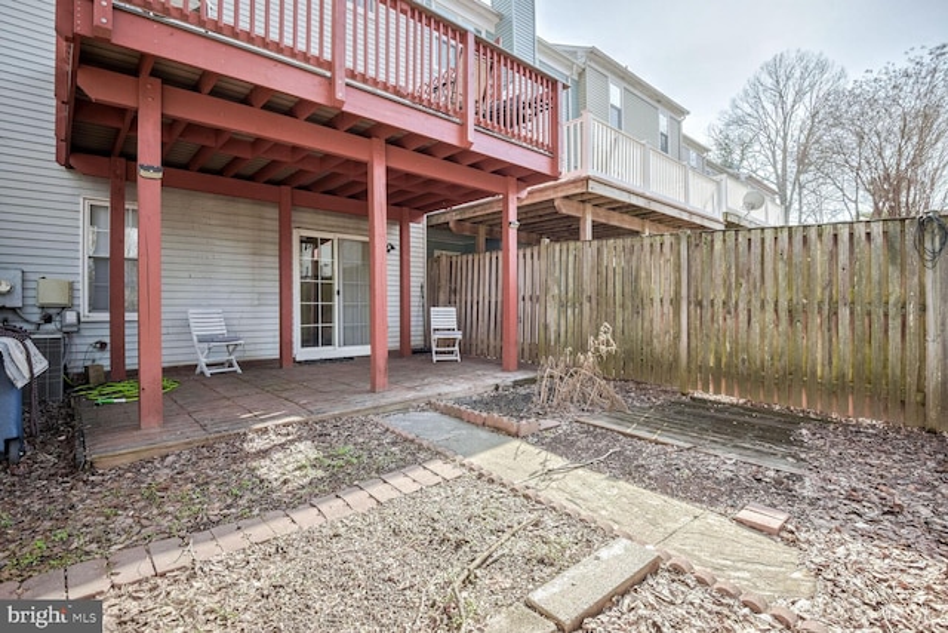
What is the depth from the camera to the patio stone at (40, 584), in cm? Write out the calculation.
Edges: (21, 585), (65, 585)
Physical size parallel to the image plane ≈ 15.7 cm
Size in the image = 65 - 21 = 44 px
Focal length ≈ 450 px
Distance = focal length × physical size / size in the image = 450 × 15.7 / 44 = 160.6 cm
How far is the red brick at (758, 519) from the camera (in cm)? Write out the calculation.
Edges: (739, 510), (784, 526)
Physical size parallel to the image plane ≈ 22.3 cm
Size in the image = √((784 - 739)² + (526 - 510)²) = 48 px
Distance = focal length × physical size / size in the image = 450 × 22.3 / 48 = 209.1 cm
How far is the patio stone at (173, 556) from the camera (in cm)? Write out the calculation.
Edges: (151, 559), (189, 548)
Physical size parallel to the image plane ≈ 15.9 cm
Size in the image = √((189 - 151)² + (559 - 548)²) = 40 px
Distance = focal length × physical size / size in the image = 450 × 15.9 / 40 = 178.9 cm
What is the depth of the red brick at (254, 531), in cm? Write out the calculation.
Edges: (248, 519), (261, 542)
Physical size parallel to the image plane ≈ 11.7 cm
Size in the image = √((261 - 248)² + (542 - 519)²) = 26 px
Distance = focal length × physical size / size in the image = 450 × 11.7 / 26 = 202.5 cm
